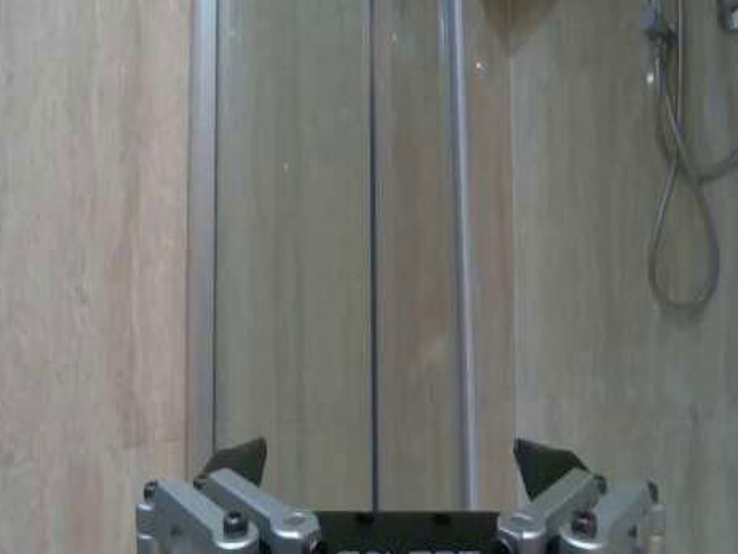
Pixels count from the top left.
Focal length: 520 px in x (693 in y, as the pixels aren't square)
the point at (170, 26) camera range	30.8 inches
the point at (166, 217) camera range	30.1 inches
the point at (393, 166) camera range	20.0 inches
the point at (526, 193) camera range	51.9 inches
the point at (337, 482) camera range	21.4 inches
